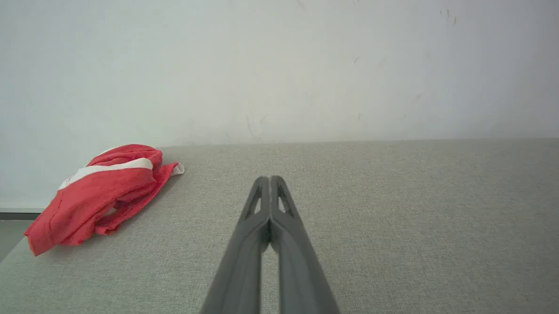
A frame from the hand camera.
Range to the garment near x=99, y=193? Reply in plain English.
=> The camera is separated from the garment near x=99, y=193 by 0.261 m.
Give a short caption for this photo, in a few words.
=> Gripper over a nearly bare grey surface
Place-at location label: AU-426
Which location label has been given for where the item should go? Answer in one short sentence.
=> The item should go to the location labelled AU-426.
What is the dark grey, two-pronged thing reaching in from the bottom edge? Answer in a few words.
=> A robot gripper
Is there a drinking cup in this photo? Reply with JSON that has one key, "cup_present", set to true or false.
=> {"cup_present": false}
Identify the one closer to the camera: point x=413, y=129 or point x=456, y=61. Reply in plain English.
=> When point x=413, y=129 and point x=456, y=61 are compared by distance to the camera, the closer is point x=456, y=61.
